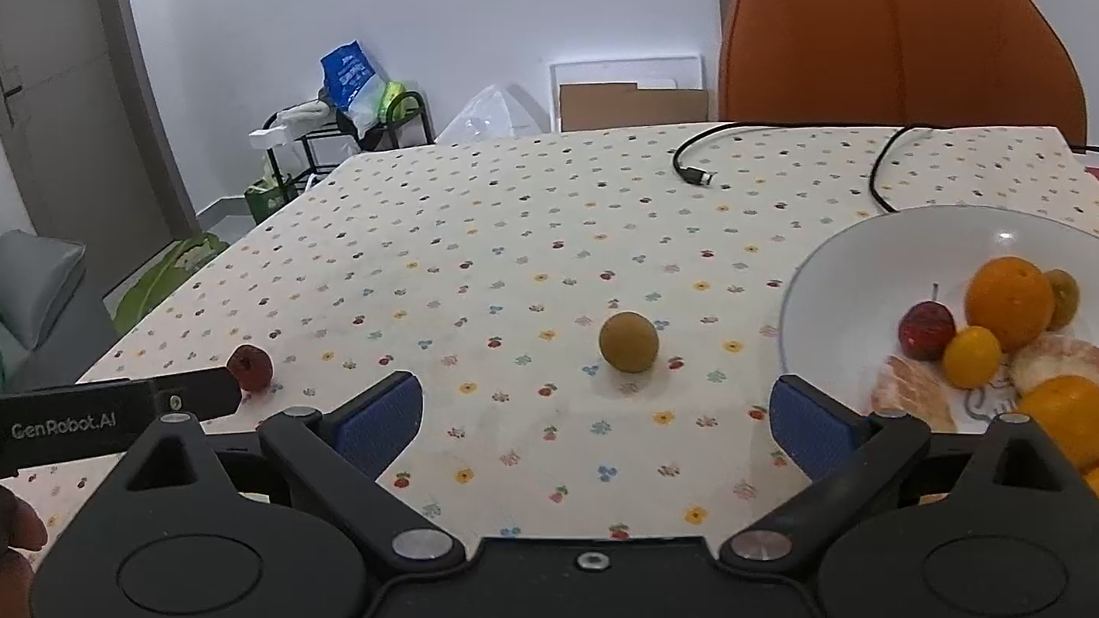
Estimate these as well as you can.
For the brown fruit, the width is 2.6 cm.
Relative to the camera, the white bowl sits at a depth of 23.2 cm.
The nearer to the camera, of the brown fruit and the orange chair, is the brown fruit.
